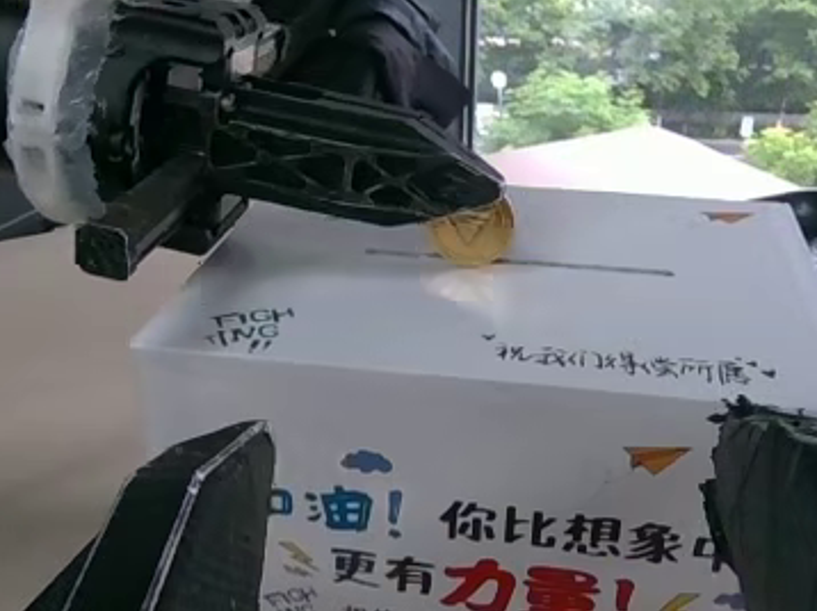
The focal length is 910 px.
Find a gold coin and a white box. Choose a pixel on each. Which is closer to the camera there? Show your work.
Gold coin: pixel (473, 233), depth ≈ 23.1 cm
White box: pixel (535, 514), depth ≈ 20.6 cm
Compare the depths: 20.6 < 23.1
Closer: white box
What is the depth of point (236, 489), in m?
0.086
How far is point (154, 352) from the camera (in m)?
0.203
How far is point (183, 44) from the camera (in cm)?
21.7
